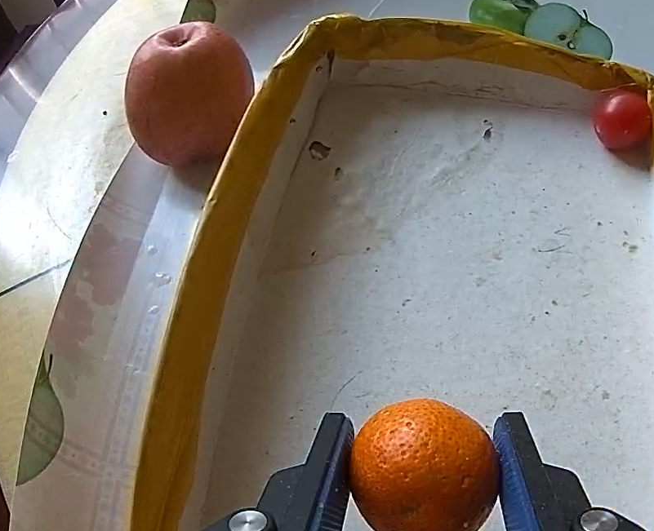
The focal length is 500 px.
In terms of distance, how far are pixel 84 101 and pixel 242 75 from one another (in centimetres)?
21.5

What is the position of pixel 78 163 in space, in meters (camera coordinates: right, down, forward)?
(-0.184, -0.075, 0.333)

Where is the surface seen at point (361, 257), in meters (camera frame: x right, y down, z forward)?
(0.015, -0.004, 0.218)

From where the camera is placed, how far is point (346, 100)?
260mm

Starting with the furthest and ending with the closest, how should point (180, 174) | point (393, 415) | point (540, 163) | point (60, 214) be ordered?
point (60, 214) → point (180, 174) → point (540, 163) → point (393, 415)

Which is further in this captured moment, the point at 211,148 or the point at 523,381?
the point at 211,148

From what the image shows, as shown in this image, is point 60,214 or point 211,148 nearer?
point 211,148

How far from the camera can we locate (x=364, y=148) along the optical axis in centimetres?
24.4

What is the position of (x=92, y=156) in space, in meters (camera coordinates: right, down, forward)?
(-0.173, -0.080, 0.334)

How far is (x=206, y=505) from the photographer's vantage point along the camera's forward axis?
17.5 centimetres

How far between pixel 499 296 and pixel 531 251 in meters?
0.027

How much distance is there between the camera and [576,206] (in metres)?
0.214

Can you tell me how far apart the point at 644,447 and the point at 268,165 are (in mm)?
196

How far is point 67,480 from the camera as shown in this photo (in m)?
0.164

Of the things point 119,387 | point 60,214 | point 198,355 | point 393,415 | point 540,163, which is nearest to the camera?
point 393,415

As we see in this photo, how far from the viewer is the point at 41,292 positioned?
0.285m

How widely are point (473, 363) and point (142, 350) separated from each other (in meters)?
0.143

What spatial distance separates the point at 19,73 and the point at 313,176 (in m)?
0.405

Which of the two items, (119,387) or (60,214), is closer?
(119,387)

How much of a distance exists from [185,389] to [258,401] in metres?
0.035

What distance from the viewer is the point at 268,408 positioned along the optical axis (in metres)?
0.191

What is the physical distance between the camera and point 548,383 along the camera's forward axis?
178 mm

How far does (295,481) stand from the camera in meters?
0.094
